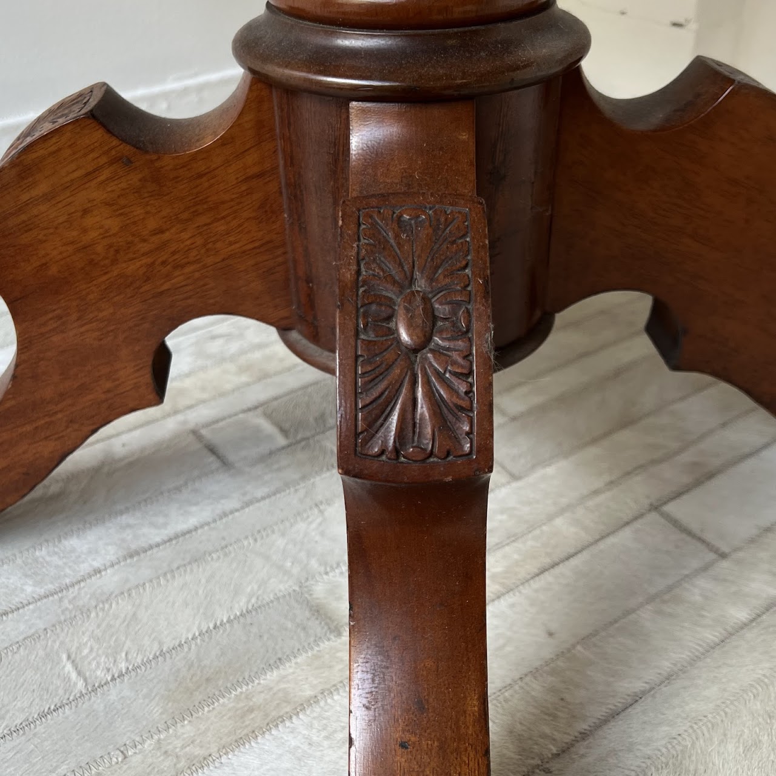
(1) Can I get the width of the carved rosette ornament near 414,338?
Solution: 6.6 cm
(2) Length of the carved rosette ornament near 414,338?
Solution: 12.5 cm
